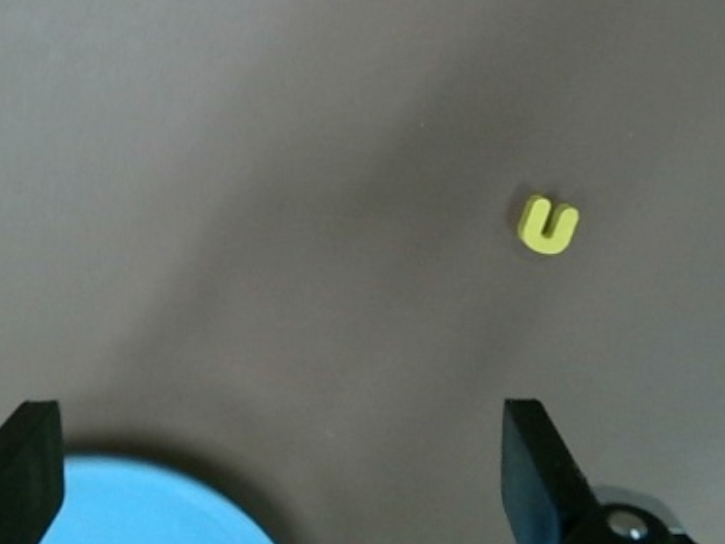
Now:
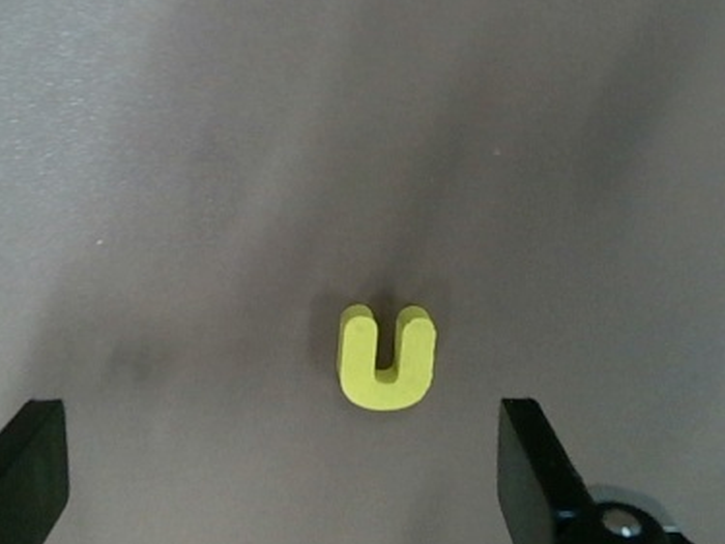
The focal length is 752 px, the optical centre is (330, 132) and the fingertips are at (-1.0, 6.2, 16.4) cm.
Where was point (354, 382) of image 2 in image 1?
[528, 234]
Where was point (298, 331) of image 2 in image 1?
[505, 200]
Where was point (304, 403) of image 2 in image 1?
[489, 246]
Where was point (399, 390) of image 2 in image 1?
[551, 243]
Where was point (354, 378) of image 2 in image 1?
[529, 232]
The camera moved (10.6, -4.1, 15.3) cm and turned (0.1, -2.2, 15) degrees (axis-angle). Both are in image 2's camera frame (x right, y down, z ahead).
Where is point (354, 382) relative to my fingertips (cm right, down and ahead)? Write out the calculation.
Same point in image 1: (528, 234)
Lens distortion: small
Without the rotation = (528, 234) rotated by (-0.1, 2.2, -15) degrees = (579, 177)
Shift in x = 579 - 354 = 225 px
Pixels from centre = 579 - 330 = 249 px
Depth = (focal length × move right - pixels from centre × move ahead) / shift = (752 × 10.6 - 249 × 15.3) / 225 = (7971.2 - 3809.7) / 225 = 4161.5 / 225 = 18.5 cm
Right of the camera = (x - centre x) × depth / focal length = (354 - 330) × 18.5 / 752 = 0.6 cm
Down from the camera = (y - centre y) × depth / focal length = (382 - 132) × 18.5 / 752 = 6.2 cm
From the fingertips = (right, down, depth) - fingertips = (0.6, 6.2, 18.5) - (-1.0, 6.2, 16.4) = (1.6, 0.0, 2.1) cm
Between the fingers? no
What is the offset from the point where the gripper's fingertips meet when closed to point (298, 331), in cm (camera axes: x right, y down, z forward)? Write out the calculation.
Same point in image 1: (505, 200)
Lens distortion: small
Without the rotation = (505, 200) rotated by (-0.1, 2.2, -15) degrees = (547, 150)
Shift in x = 547 - 298 = 249 px
Pixels from centre = 547 - 330 = 217 px
Depth = (focal length × move right - pixels from centre × move ahead) / shift = (752 × 10.6 - 217 × 15.3) / 249 = (7971.2 - 3320.1) / 249 = 4651.1 / 249 = 18.7 cm
Right of the camera = (x - centre x) × depth / focal length = (298 - 330) × 18.7 / 752 = -0.8 cm
Down from the camera = (y - centre y) × depth / focal length = (331 - 132) × 18.7 / 752 = 4.9 cm
From the fingertips = (right, down, depth) - fingertips = (-0.8, 4.9, 18.7) - (-1.0, 6.2, 16.4) = (0.2, -1.3, 2.3) cm
Between the fingers? no
